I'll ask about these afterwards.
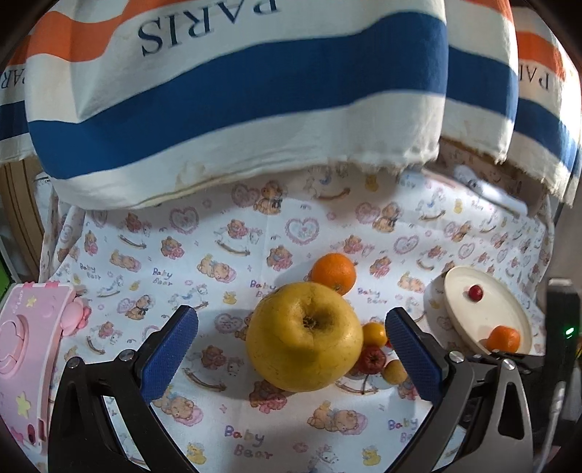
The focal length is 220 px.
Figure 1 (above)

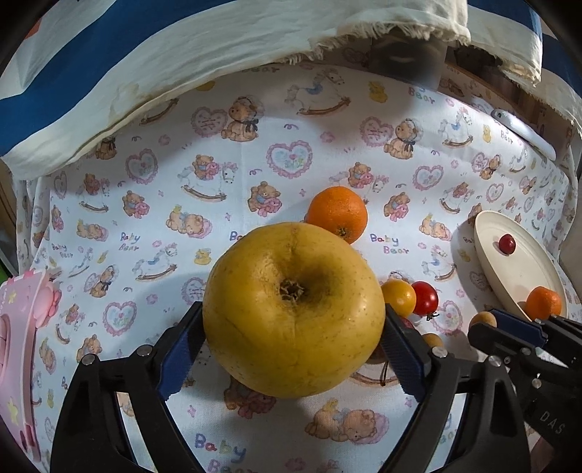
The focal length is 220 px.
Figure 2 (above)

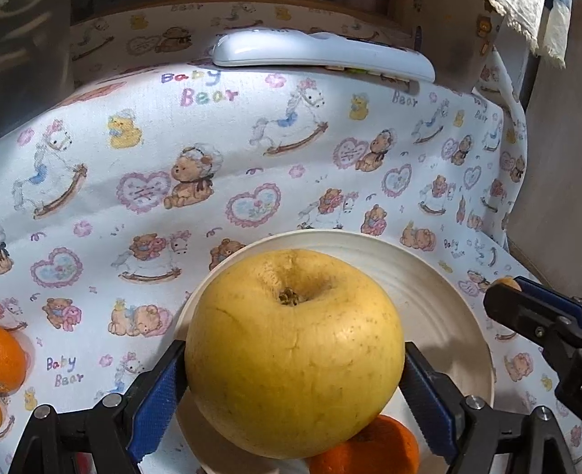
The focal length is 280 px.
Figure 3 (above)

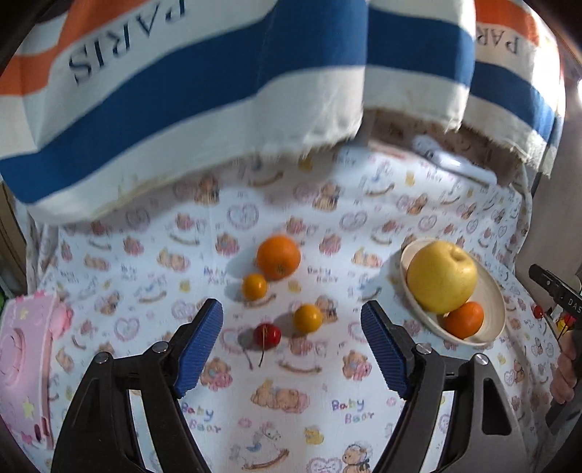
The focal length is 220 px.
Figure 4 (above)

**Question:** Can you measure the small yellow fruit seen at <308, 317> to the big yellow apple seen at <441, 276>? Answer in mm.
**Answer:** 144 millimetres

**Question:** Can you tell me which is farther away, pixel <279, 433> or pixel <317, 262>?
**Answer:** pixel <317, 262>

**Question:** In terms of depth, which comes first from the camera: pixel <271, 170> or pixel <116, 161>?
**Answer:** pixel <116, 161>

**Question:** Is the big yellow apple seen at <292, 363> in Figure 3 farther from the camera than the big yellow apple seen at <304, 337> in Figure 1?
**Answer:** no

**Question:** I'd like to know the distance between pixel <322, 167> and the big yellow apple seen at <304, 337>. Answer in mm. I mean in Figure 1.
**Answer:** 160 millimetres

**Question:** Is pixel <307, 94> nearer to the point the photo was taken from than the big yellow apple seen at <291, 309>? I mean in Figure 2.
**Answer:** no

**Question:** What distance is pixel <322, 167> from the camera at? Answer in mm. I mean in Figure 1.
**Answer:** 214 millimetres

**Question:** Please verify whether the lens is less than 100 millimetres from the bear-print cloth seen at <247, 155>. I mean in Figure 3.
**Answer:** no

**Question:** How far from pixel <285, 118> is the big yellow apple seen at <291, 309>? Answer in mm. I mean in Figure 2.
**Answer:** 139 millimetres

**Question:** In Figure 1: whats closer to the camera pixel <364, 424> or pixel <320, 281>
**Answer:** pixel <364, 424>

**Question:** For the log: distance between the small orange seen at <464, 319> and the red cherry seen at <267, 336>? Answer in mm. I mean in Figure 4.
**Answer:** 213 millimetres

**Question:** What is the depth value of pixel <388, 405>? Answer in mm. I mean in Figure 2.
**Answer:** 100 millimetres

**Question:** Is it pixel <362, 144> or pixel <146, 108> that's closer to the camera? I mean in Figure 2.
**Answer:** pixel <146, 108>

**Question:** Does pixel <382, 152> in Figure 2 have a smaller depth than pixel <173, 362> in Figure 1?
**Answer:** no

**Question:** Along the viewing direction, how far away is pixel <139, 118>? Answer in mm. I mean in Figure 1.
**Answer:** 136 millimetres

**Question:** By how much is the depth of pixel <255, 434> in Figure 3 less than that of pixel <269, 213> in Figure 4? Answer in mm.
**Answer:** 182 millimetres

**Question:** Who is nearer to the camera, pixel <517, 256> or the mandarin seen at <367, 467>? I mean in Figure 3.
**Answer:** the mandarin seen at <367, 467>

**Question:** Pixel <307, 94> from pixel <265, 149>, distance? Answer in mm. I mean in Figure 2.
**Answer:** 55 millimetres

